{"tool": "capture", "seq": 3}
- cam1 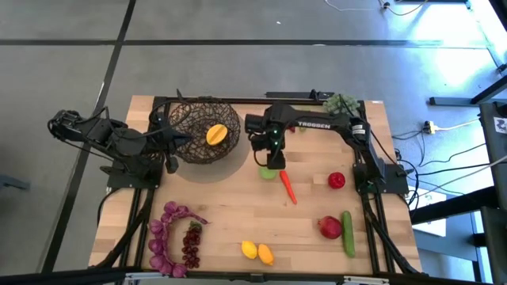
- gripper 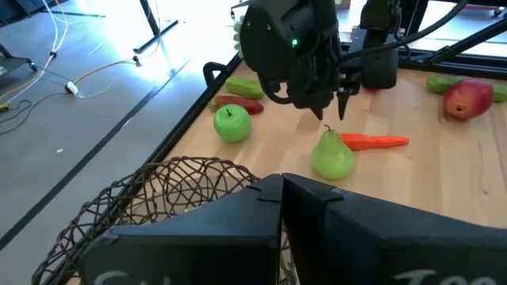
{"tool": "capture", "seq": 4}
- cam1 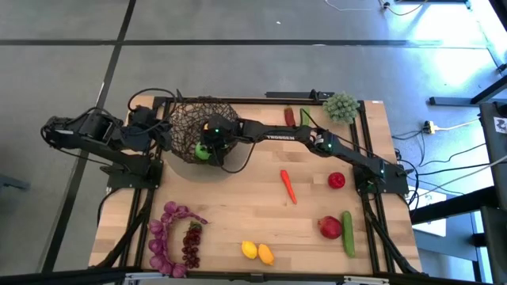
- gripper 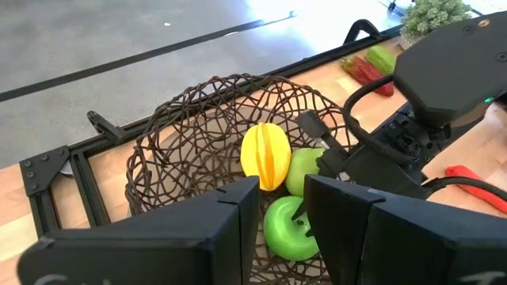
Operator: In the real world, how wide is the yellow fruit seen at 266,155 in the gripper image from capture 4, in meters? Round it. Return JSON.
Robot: {"answer_m": 0.07}
